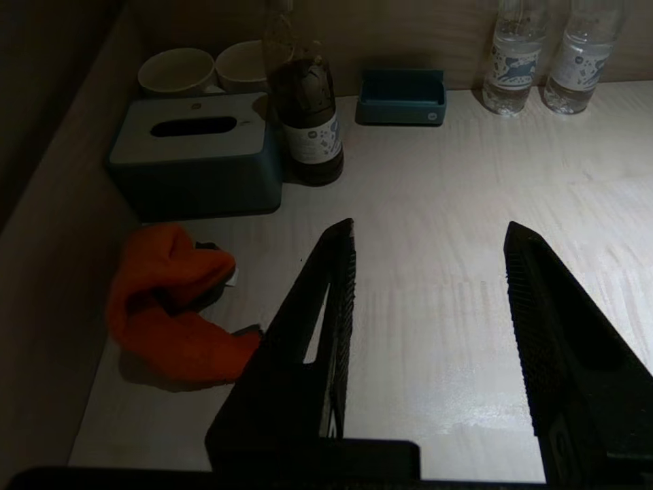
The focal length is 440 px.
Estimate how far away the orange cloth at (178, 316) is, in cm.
39.0
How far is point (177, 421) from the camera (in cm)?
38.4
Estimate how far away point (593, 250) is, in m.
0.49
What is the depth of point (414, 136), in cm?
59.6
